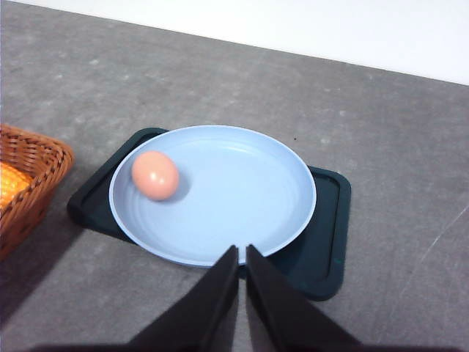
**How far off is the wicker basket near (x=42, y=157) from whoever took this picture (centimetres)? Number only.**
30.5

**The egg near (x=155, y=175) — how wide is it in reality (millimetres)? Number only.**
49

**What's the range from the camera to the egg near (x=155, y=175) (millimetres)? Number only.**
307

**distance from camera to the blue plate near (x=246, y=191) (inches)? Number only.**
13.7

